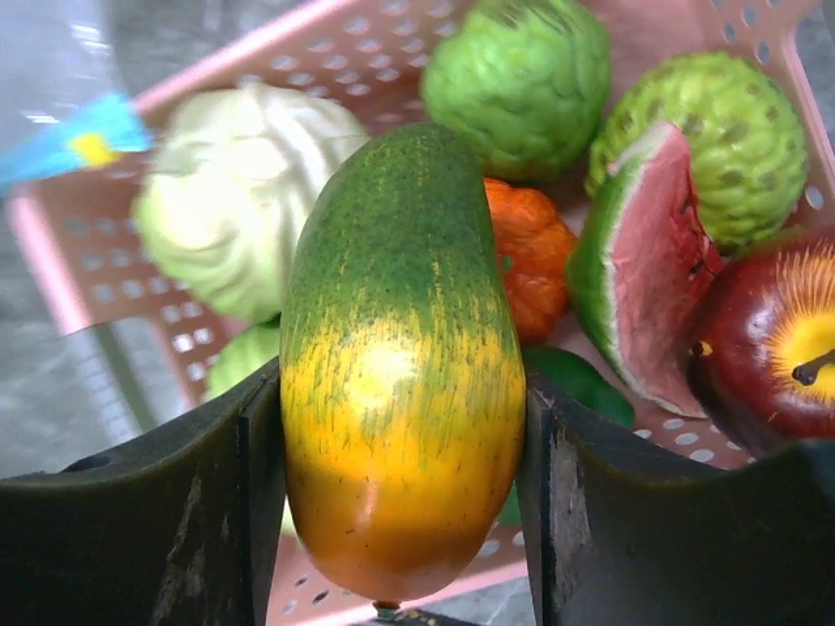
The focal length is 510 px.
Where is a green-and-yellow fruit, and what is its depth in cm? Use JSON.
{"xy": [392, 299], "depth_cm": 10.6}
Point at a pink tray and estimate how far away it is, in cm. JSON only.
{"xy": [260, 46], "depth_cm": 17.2}
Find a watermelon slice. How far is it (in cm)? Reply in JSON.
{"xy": [654, 274], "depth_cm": 16.3}
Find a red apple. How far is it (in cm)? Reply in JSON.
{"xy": [770, 338], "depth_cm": 13.3}
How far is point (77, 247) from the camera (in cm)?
20.2
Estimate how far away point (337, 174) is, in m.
0.138
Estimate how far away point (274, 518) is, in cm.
11.9
